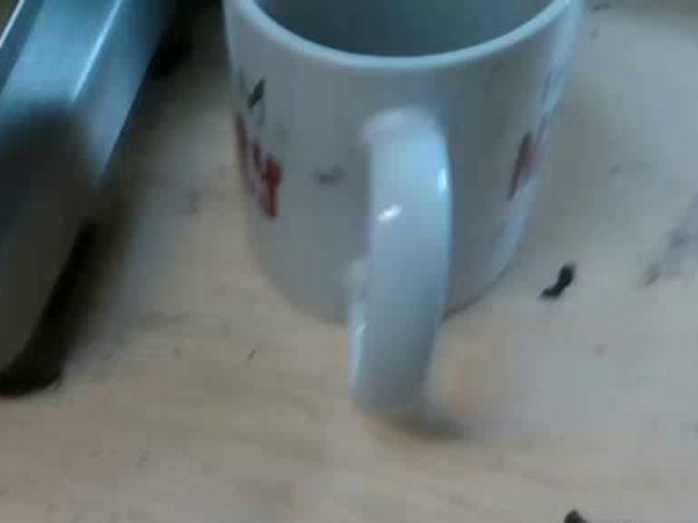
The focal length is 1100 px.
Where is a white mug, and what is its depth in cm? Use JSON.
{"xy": [401, 109], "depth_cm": 23.3}
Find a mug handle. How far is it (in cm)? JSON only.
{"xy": [397, 287], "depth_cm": 22.9}
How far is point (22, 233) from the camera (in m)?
0.283
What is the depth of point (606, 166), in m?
0.335
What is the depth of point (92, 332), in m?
0.320
